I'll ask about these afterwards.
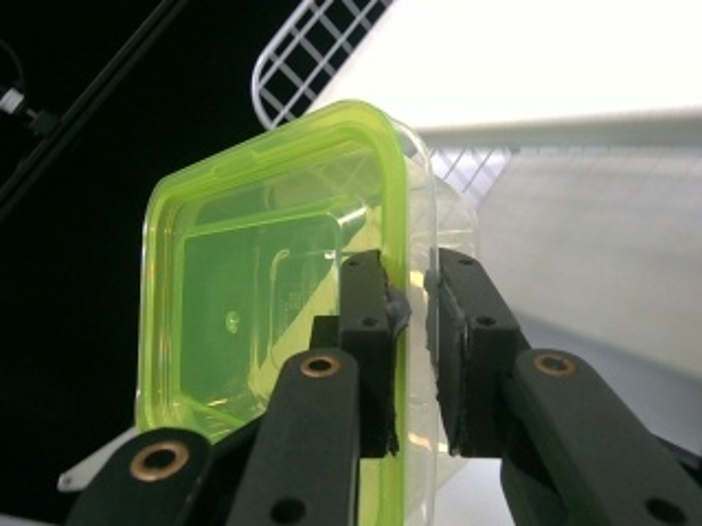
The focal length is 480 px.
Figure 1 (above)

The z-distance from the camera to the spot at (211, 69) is 1089 mm.
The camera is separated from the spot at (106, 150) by 1038 mm.
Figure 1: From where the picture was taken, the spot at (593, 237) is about 342 mm away.
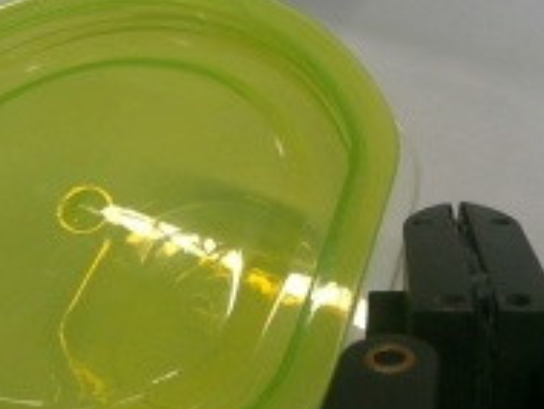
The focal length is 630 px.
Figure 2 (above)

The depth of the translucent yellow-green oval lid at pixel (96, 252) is 177 mm.
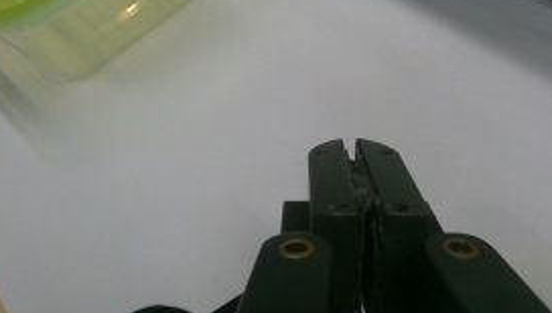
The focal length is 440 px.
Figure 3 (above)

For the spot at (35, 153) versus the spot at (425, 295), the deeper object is the spot at (35, 153).
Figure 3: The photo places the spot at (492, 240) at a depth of 146 mm.
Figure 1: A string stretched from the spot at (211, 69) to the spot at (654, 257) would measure 1038 mm.
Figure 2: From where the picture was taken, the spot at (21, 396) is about 154 mm away.
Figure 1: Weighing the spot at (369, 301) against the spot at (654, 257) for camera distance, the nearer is the spot at (369, 301).
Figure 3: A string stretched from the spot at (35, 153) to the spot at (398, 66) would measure 161 mm.
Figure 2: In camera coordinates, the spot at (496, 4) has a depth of 191 mm.
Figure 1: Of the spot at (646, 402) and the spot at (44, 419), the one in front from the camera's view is the spot at (646, 402).
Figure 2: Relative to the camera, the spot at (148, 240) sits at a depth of 174 mm.
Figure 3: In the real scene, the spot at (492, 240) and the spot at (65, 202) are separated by 162 mm, point to point.
